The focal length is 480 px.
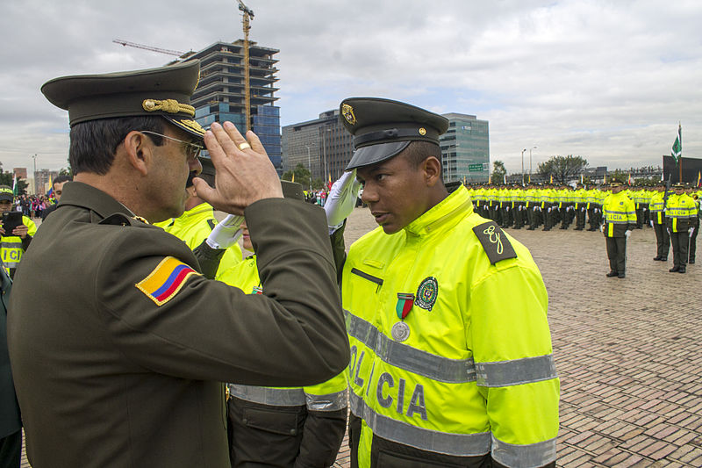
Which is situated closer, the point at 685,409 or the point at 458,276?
the point at 458,276

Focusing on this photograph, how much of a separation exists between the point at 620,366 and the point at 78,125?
20.1ft

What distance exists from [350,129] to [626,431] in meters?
3.70

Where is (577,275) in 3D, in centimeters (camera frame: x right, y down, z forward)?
(534, 97, 1139)

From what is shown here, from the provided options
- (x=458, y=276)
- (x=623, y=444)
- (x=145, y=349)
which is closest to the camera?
(x=145, y=349)

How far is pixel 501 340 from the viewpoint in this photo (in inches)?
71.0

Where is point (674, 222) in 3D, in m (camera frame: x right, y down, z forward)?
(8.04, -0.28, 12.02)

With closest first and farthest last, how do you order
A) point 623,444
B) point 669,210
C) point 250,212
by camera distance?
point 250,212
point 623,444
point 669,210

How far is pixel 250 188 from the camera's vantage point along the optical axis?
127cm

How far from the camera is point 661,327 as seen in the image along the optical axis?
717 cm

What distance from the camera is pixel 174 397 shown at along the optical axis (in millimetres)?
1186

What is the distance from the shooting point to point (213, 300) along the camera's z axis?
3.55ft

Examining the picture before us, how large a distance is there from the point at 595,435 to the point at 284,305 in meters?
4.15

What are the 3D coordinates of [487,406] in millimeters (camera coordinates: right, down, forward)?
(526, 666, 1862)

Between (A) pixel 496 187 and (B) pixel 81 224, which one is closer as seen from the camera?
(B) pixel 81 224

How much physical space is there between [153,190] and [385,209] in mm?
1140

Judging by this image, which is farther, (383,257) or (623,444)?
(623,444)

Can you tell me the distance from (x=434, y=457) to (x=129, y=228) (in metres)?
1.47

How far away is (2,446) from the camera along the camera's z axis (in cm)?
268

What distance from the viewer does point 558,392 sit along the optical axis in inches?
74.0

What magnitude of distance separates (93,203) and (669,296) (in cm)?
1040

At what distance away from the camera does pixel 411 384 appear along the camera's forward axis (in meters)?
1.99

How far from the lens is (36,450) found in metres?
1.24
